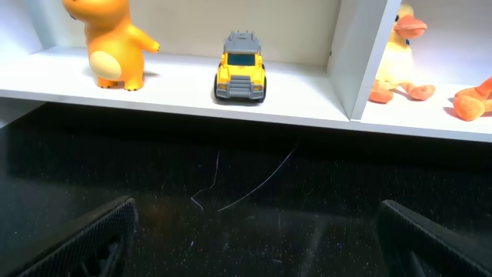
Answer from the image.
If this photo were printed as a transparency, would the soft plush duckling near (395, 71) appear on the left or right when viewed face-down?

Left.

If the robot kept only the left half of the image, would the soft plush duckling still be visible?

No.

